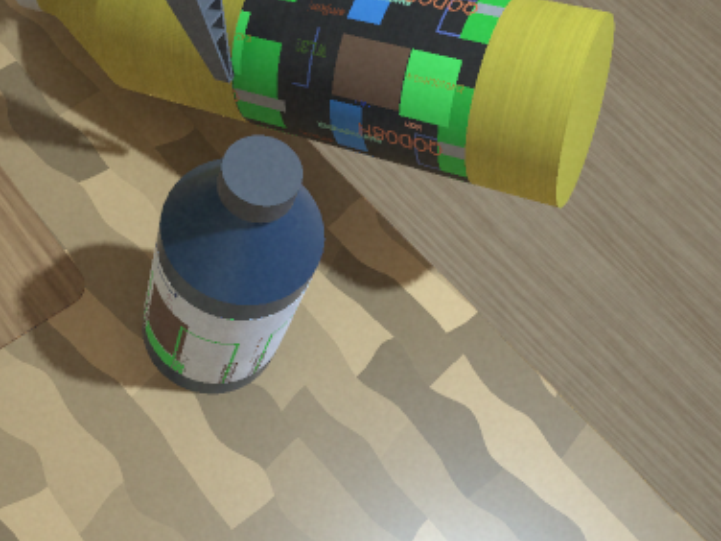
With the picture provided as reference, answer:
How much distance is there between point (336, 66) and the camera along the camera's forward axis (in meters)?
0.428

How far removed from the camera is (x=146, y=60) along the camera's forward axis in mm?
469

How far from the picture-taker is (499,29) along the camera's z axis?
409 millimetres

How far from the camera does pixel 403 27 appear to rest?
1.373ft

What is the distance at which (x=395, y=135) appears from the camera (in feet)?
1.422

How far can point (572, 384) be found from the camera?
4.027ft

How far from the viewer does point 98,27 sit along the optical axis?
0.470 m

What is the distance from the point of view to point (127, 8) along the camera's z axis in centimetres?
46.1

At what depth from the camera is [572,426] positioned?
51.7cm
